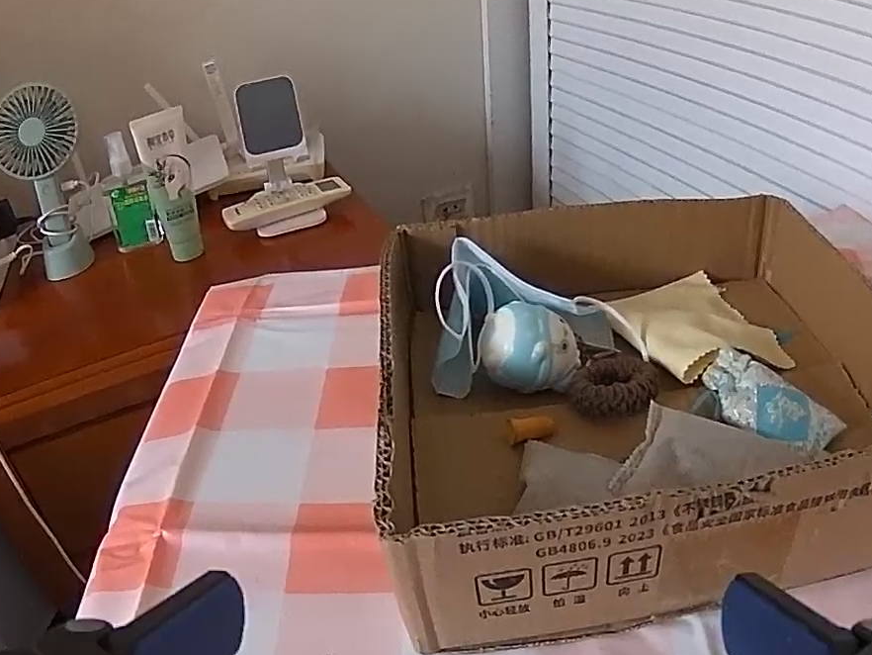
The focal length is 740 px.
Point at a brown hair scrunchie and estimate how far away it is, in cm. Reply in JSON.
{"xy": [615, 385], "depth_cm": 36.4}
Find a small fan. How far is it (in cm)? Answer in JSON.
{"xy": [33, 130], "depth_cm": 62.2}
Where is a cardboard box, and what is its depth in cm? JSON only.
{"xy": [478, 577], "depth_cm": 25.7}
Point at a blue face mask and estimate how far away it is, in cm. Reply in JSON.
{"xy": [482, 286], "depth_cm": 40.3}
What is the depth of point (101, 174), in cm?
83.3
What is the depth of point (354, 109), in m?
0.971
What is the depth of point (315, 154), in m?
0.834
